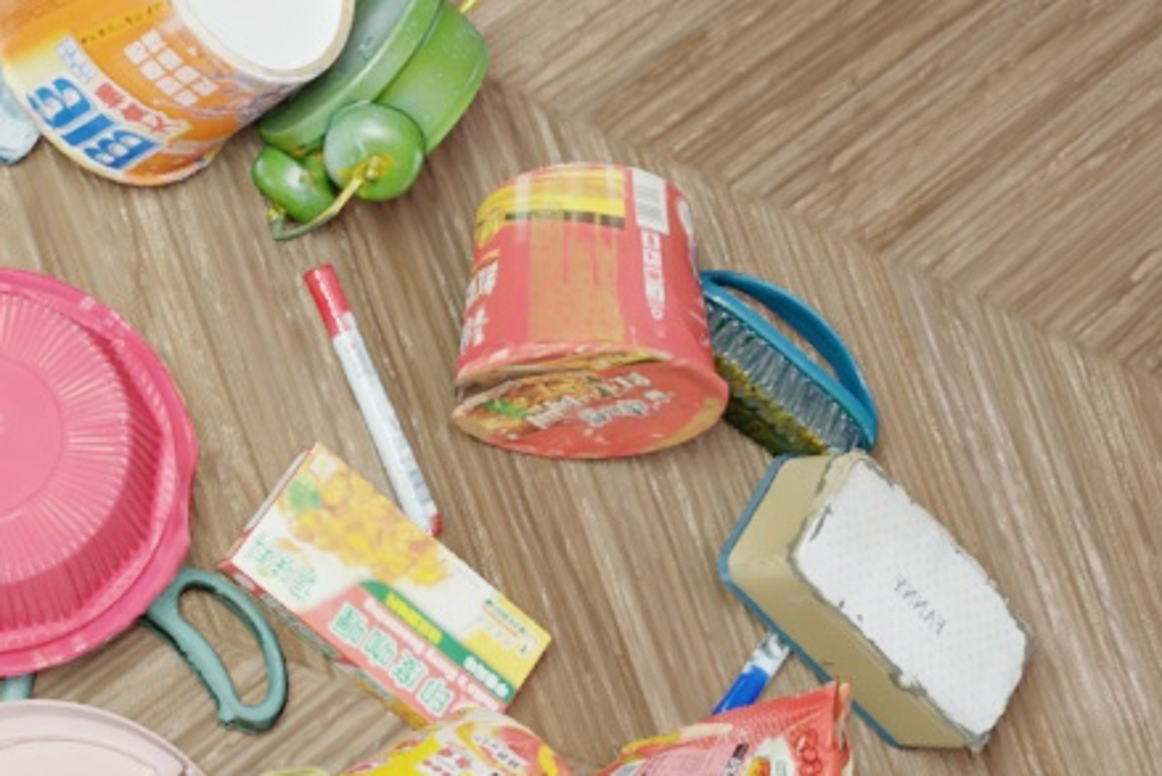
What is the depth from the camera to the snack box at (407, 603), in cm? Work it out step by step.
Edge pixels: (266, 498), (508, 704)
Actual size parallel to the image plane ≈ 15.6 cm
Size in pixels = √((508 − 266)² + (704 − 498)²) = 318 px
Focal length ≈ 2430 px
Distance from the camera = focal length × actual size / size in pixels = 2430 × 15.6 / 318 = 119.2 cm
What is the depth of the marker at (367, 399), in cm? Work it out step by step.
Edge pixels: (315, 265), (430, 534)
Actual size parallel to the image plane ≈ 14.6 cm
Size in pixels = √((430 − 315)² + (534 − 265)²) = 293 px
Distance from the camera = focal length × actual size / size in pixels = 2430 × 14.6 / 293 = 121.1 cm
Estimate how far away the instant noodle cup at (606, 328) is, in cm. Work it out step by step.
Edge pixels: (589, 163), (589, 459)
Actual size parallel to the image plane ≈ 14.7 cm
Size in pixels = 459 − 163 = 296 px
Distance from the camera = focal length × actual size / size in pixels = 2430 × 14.7 / 296 = 120.7 cm
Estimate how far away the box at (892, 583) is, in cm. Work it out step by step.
Edge pixels: (758, 485), (1002, 715)
Actual size parallel to the image plane ≈ 17.5 cm
Size in pixels = √((1002 − 758)² + (715 − 485)²) = 335 px
Distance from the camera = focal length × actual size / size in pixels = 2430 × 17.5 / 335 = 126.9 cm
